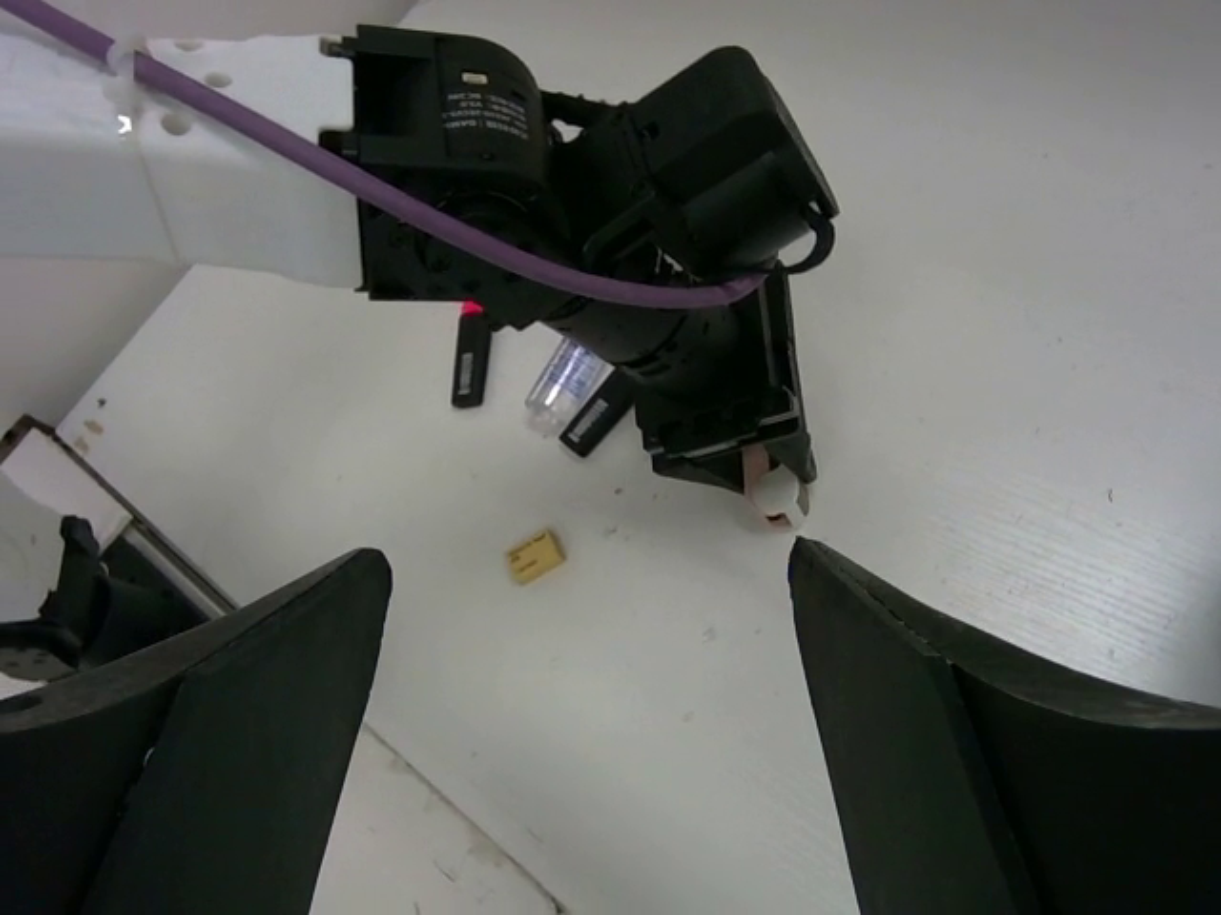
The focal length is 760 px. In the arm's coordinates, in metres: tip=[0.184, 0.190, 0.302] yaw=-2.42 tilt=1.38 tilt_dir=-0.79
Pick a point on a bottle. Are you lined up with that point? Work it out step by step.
Bottle: pixel (569, 376)
Where the gripper would land if lowered straight down: (781, 749)
Offset right in the image ≈ -0.109 m
Offset up in the image ≈ 0.235 m
Image right, in the arm's axes = (cos(yaw), sin(yaw)) = (cos(-2.42), sin(-2.42)) = (-0.751, -0.661)
Image up, in the arm's axes = (-sin(yaw), cos(yaw)) = (0.661, -0.751)
Move = offset right × image right + offset up × image up = -0.109 × (-0.751, -0.661) + 0.235 × (0.661, -0.751) = (0.237, -0.104) m
Target = tip + move = (0.184, 0.190) + (0.237, -0.104) = (0.421, 0.086) m
Length of the move = √(0.237² + (-0.104)²) = 0.259 m
Lined up (within 0.02 m)? 0.259 ≥ 0.02, so no
